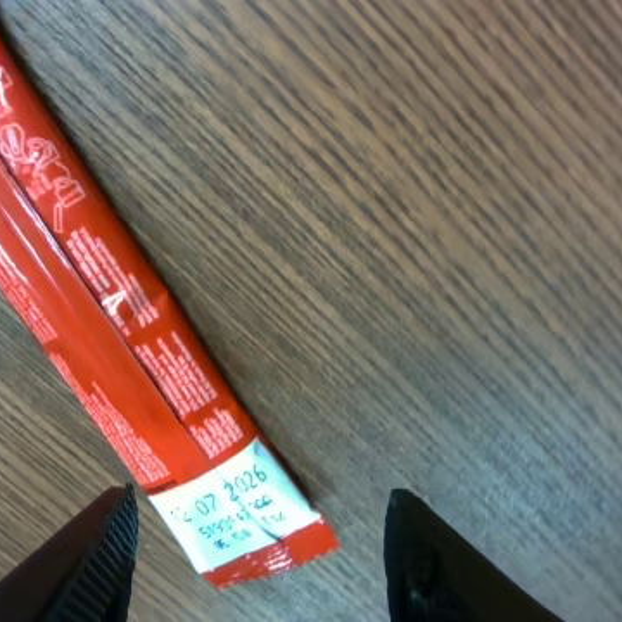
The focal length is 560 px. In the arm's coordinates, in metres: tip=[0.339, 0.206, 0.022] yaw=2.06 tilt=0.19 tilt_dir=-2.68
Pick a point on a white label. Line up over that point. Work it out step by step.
White label: at (239, 508)
Spot straight below the gripper: (258, 443)
Error right in the image ~ -0.004 m
Error up in the image ~ -0.015 m
Image right, in the arm's axes = (cos(yaw), sin(yaw)) = (cos(2.06), sin(2.06)) = (-0.470, 0.883)
Image up, in the arm's axes = (-sin(yaw), cos(yaw)) = (-0.883, -0.470)
Move = error right * image right + error up * image up = -0.004 * (-0.470, 0.883) + (-0.015) * (-0.883, -0.470) = (0.015, 0.004) m
New position = tip + move = (0.339, 0.206) + (0.015, 0.004) = (0.354, 0.210) m
Distance to move = sqrt(0.015**2 + 0.004**2) = 0.016 m
Lined up to begin with (within 0.02 m)? 0.016 < 0.02, so yes
